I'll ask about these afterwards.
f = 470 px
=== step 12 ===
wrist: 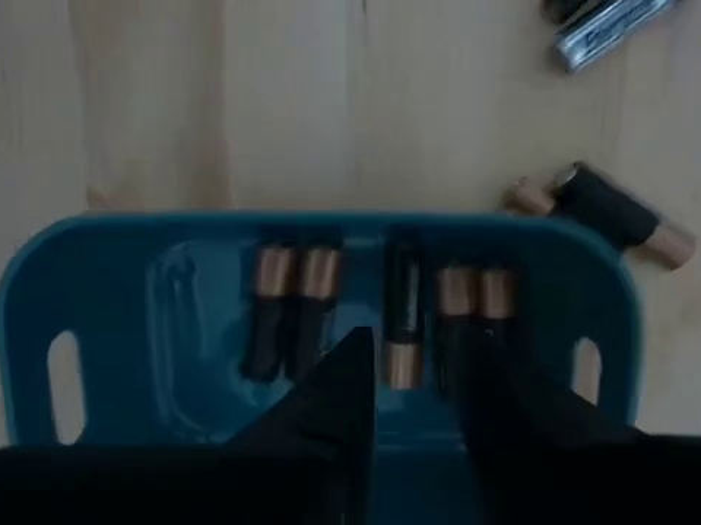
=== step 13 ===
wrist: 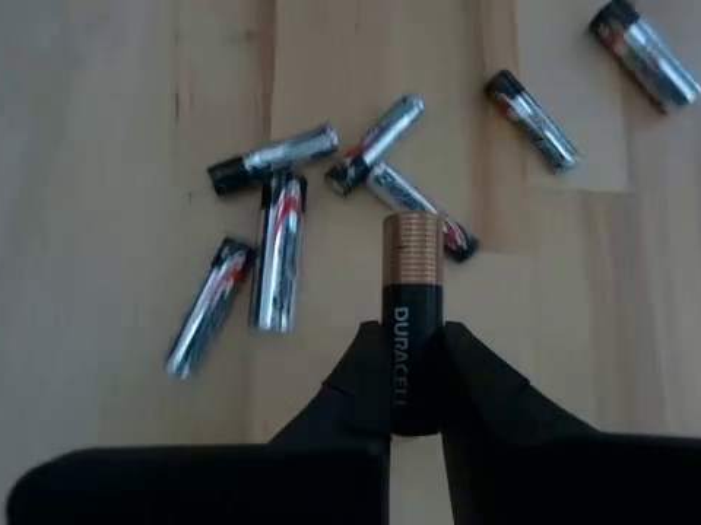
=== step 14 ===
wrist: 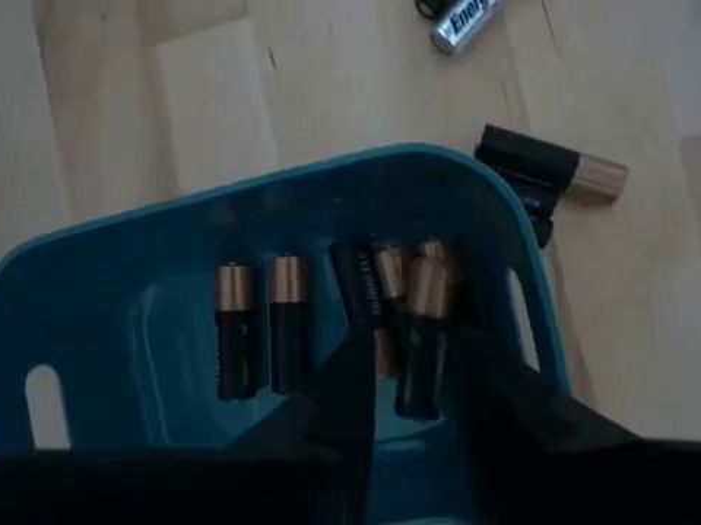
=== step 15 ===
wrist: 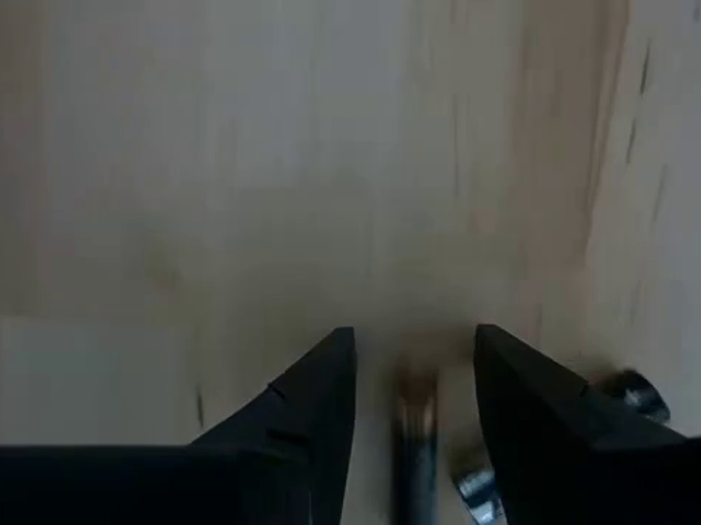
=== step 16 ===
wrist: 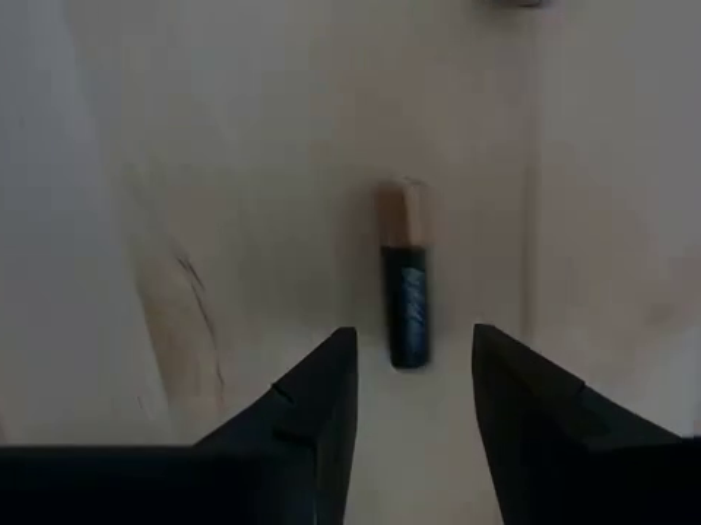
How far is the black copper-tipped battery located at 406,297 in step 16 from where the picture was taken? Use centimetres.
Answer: about 10.7 centimeters
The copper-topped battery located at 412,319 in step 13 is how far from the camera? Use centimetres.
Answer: about 10.0 centimeters
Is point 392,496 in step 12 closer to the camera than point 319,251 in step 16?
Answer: no
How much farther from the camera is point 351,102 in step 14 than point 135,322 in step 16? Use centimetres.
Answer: 6.6 centimeters
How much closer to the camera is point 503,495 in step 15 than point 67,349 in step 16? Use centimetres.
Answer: 3.0 centimeters
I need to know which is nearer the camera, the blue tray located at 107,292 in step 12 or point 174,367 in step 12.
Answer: the blue tray located at 107,292 in step 12
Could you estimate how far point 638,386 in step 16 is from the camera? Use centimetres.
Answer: about 12.4 centimeters
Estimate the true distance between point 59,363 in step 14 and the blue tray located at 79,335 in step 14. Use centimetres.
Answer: about 1.1 centimeters
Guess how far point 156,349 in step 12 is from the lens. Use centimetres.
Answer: about 17.2 centimeters
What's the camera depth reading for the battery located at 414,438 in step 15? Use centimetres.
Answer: about 11.2 centimeters
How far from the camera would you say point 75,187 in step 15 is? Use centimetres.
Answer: about 10.4 centimeters
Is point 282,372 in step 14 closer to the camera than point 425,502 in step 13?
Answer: no
